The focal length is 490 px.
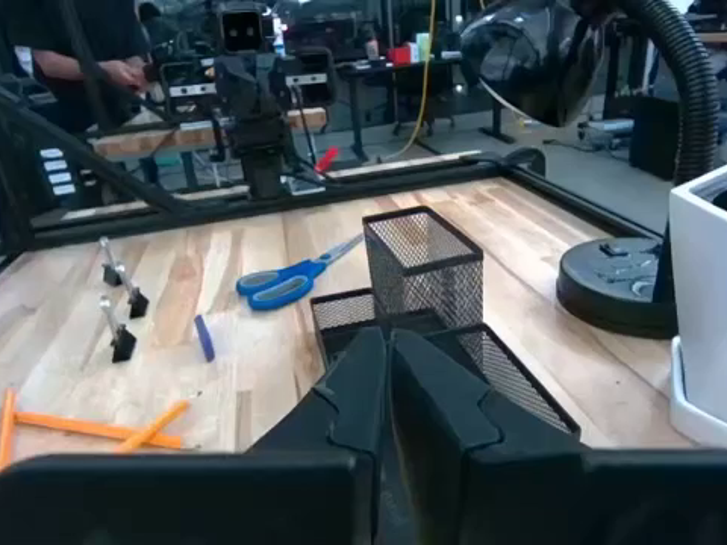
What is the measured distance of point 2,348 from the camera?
17.49 inches

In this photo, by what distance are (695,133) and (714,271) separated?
0.14 m

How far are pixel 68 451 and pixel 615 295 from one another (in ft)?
1.33

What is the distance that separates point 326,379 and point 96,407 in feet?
1.15

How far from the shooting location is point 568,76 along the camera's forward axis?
1.299 feet

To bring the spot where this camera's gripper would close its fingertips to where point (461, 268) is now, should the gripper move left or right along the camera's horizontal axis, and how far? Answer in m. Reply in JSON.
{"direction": "right", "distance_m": 0.053}

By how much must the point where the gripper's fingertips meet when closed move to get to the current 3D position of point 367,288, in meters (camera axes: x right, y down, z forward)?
(-0.004, -0.002, 0.376)

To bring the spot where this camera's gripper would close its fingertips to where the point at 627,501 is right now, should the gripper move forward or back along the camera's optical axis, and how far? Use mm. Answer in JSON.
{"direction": "back", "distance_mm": 73}

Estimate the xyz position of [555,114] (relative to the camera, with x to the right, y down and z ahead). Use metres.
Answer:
(0.159, -0.131, 0.412)

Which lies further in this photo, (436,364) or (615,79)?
(615,79)

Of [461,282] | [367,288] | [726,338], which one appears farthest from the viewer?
[367,288]

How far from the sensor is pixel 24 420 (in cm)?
34.7

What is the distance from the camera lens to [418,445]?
0.277 feet

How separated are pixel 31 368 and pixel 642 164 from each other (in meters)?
3.93

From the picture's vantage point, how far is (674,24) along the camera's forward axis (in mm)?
328

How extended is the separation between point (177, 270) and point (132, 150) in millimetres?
1214

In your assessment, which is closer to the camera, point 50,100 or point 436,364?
point 436,364

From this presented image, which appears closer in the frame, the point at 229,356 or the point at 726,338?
the point at 726,338

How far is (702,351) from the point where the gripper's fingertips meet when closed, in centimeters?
23.1

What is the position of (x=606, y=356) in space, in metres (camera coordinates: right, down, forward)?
(0.175, 0.061, 0.360)

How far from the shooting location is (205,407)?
0.35m

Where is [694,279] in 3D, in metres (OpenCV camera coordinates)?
(0.172, 0.004, 0.259)

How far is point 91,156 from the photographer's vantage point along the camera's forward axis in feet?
2.12

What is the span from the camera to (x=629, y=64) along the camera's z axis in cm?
416.3

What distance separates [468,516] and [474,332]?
10.39 inches

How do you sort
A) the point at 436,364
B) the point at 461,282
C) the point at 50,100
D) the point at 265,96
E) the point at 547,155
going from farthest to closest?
the point at 547,155 → the point at 50,100 → the point at 265,96 → the point at 461,282 → the point at 436,364

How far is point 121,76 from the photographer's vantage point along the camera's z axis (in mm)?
1742
